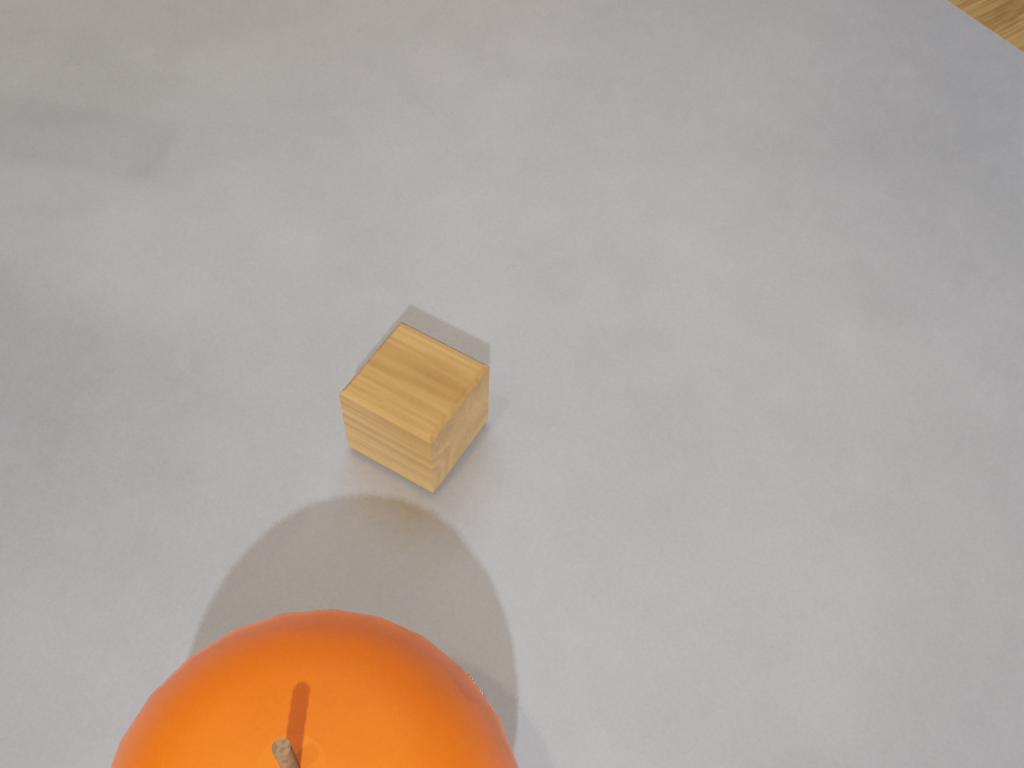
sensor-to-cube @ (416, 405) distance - 23.2 centimetres.
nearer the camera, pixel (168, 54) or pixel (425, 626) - Pixel (425, 626).
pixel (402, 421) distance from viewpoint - 22.9 centimetres.
